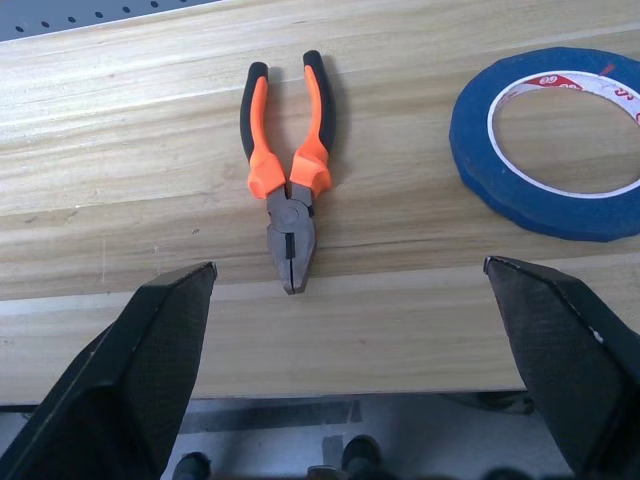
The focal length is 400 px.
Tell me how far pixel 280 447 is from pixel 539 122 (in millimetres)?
752

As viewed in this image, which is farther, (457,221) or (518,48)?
(518,48)

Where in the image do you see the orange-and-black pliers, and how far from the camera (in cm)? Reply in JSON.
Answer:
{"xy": [311, 168], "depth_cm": 20.2}

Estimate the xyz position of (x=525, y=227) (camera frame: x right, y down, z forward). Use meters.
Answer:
(0.102, -0.006, 0.190)

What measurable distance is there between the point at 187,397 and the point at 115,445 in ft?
0.07

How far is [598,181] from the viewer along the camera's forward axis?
0.20 meters

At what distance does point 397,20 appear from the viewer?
0.868 ft

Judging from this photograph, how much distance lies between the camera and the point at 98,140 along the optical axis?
10.25 inches

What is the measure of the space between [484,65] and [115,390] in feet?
0.85

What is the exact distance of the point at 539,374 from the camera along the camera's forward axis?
79mm

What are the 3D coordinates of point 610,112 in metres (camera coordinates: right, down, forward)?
(0.161, -0.070, 0.213)

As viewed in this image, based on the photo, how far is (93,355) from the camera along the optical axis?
62 mm

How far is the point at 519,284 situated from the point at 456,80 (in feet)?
0.61

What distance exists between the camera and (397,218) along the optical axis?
20.5cm

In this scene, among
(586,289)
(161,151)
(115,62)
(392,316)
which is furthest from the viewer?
(115,62)

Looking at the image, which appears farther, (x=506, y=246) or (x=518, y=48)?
(x=518, y=48)

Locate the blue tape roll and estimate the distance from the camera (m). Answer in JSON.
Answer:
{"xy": [555, 140], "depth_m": 0.211}

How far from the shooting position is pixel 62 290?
21.9 centimetres

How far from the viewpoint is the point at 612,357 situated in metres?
0.06
